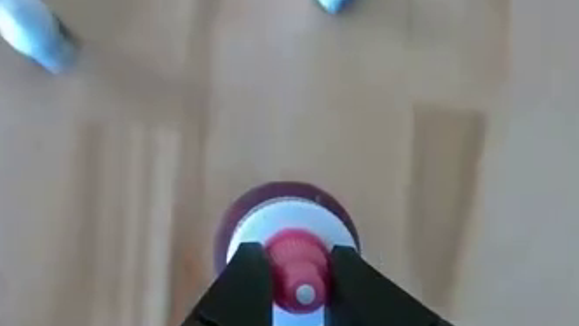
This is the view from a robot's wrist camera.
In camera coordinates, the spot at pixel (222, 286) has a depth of 8.4 cm.
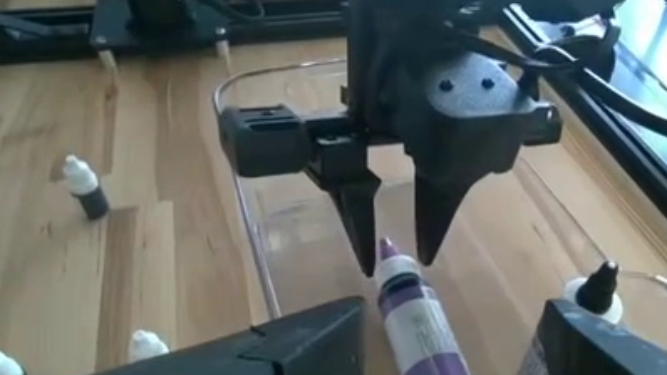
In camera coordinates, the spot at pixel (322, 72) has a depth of 55.1 cm.
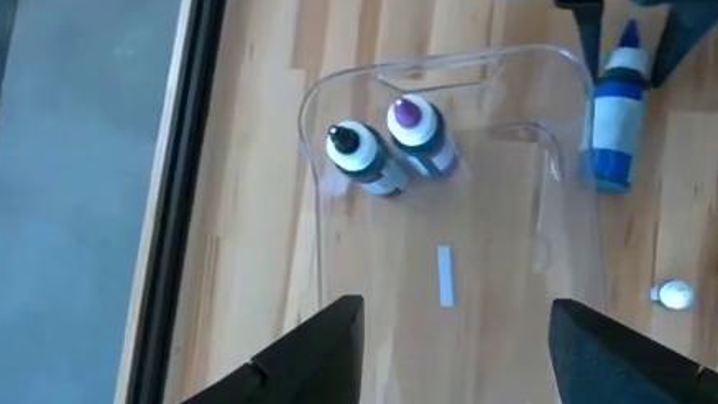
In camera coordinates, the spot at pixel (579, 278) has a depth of 35.9 cm.
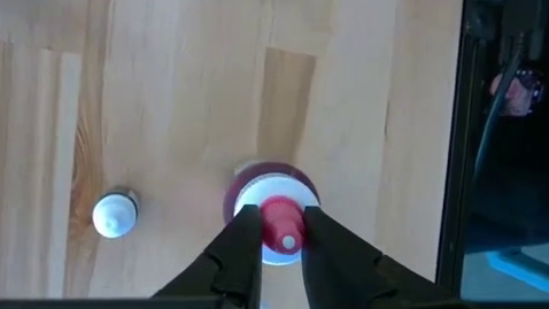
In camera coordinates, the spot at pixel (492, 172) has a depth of 25.0 cm.
